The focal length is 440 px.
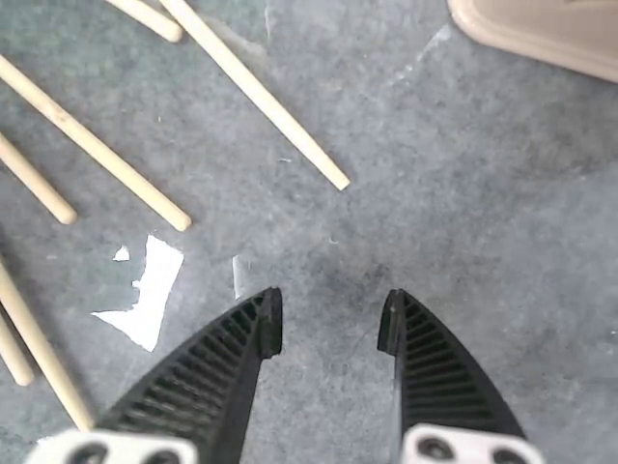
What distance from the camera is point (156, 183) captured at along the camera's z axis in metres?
0.149

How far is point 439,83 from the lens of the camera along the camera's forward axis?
0.455 ft

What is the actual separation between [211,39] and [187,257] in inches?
2.83

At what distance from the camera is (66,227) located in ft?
0.505

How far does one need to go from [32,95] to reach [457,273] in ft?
0.501

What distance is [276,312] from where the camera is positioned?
0.119 m

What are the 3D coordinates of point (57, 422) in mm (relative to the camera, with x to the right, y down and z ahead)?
(-92, 74, 165)

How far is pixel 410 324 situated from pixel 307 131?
6.9 cm

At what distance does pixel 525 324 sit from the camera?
14.8cm

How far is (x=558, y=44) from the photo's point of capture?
0.127m

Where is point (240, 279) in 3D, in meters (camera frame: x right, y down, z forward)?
(-0.022, 0.018, 0.152)

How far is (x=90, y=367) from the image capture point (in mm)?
161

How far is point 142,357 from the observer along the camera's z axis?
159 mm

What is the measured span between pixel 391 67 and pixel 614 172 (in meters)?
0.078

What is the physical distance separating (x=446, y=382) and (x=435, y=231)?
6.3 cm

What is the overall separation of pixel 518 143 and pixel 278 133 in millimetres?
76

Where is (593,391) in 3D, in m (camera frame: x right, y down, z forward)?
(0.099, 0.056, 0.149)

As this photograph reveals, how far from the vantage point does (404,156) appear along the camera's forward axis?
0.468ft
